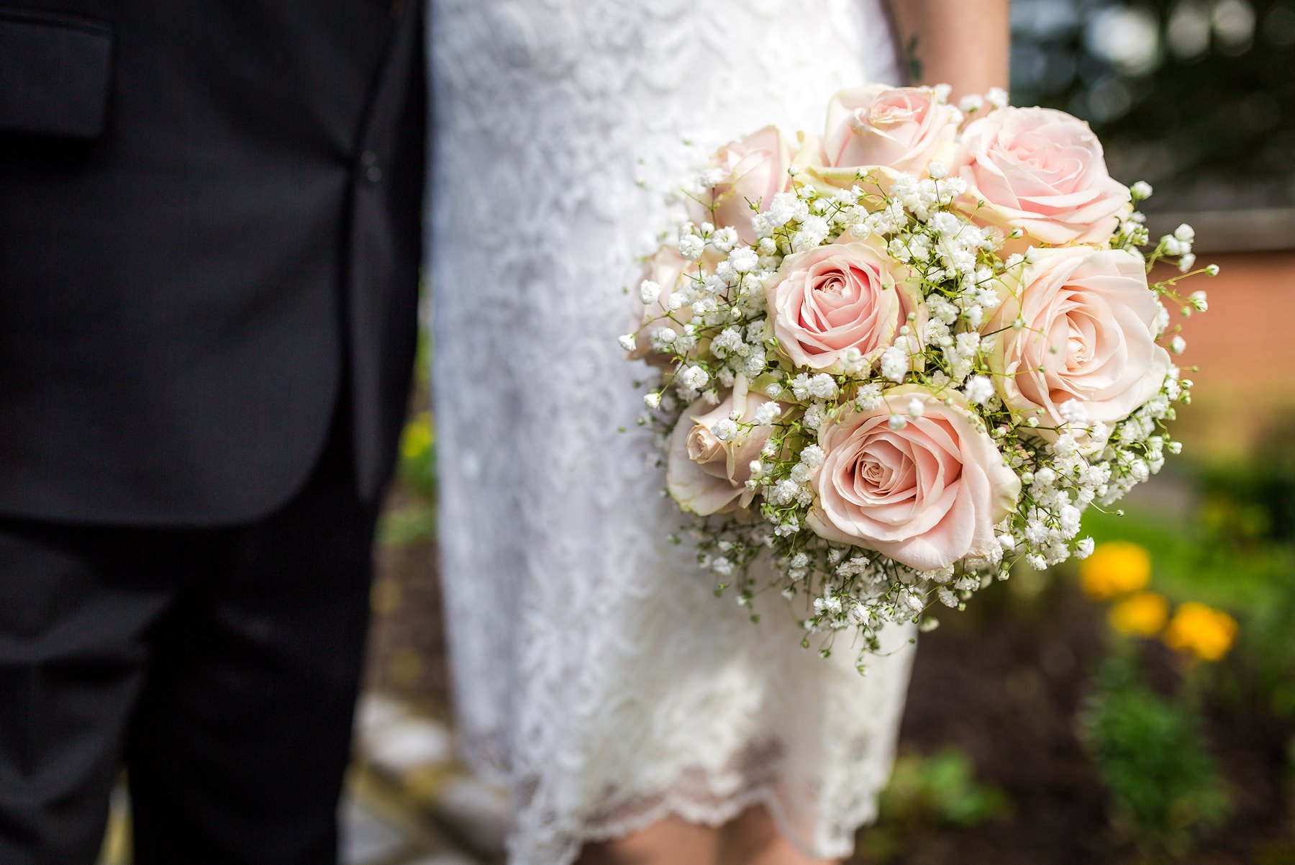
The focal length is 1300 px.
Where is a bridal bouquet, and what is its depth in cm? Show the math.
Pixel: (906, 350)
Opposite edges: (683, 510), (1149, 189)
Apparent size = √((1149 − 683)² + (510 − 189)²) = 566 px
Physical size ≈ 22.3 cm
Depth = focal length × physical size ÷ apparent size = 1300 × 22.3 ÷ 566 = 51.2 cm
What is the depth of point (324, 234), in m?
0.658
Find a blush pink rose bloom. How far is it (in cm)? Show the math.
Pixel: (913, 481)
Opposite edges: (820, 471), (1016, 496)
Apparent size = √((1016 − 820)² + (496 − 471)²) = 198 px
Physical size ≈ 7.5 cm
Depth = focal length × physical size ÷ apparent size = 1300 × 7.5 ÷ 198 = 49.2 cm
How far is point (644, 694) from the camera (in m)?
0.665
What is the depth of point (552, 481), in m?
0.659
